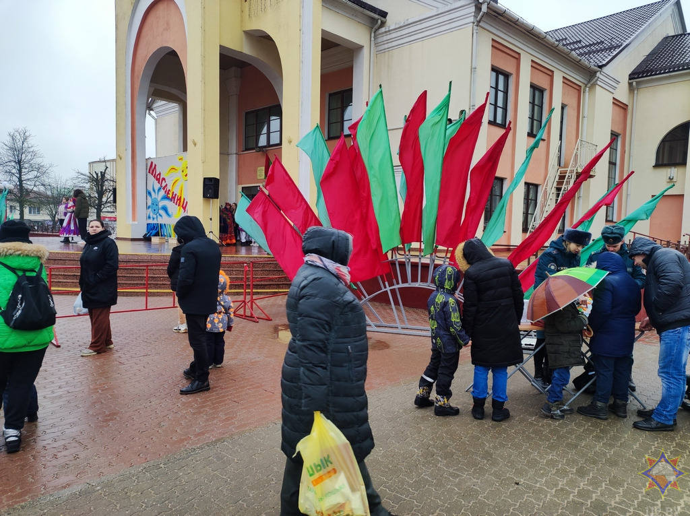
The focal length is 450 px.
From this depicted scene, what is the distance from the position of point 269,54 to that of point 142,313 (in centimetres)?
1077

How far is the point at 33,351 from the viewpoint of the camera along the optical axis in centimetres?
374

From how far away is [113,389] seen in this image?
5.12 meters

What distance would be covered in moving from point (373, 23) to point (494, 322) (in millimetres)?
14090

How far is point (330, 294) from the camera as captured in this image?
2377 millimetres

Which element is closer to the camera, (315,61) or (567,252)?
(567,252)

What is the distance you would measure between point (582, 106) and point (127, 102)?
18862mm

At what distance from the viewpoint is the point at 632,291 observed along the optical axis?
14.2 feet

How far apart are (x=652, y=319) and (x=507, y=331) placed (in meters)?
1.40

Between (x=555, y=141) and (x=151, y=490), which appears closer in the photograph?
(x=151, y=490)

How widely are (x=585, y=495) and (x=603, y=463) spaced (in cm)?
59

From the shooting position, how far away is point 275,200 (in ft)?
24.9

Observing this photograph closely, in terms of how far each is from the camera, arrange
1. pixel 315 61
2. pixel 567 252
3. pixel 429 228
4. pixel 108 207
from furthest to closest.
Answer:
1. pixel 108 207
2. pixel 315 61
3. pixel 429 228
4. pixel 567 252

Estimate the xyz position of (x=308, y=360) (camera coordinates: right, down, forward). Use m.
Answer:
(-0.19, 0.53, 2.35)

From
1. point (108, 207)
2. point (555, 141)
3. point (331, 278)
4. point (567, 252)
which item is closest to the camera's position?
point (331, 278)

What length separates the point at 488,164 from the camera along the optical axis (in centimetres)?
716

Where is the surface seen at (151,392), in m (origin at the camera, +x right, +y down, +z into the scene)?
(-2.18, 1.51, 5.05)

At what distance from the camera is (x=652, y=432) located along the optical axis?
4.21 metres

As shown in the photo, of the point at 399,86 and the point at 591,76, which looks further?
the point at 591,76

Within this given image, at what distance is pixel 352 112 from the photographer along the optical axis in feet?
55.5

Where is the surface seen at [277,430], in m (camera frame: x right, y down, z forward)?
(-0.62, 1.59, 4.14)

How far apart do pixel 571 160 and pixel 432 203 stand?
41.7ft

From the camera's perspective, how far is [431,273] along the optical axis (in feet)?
26.5
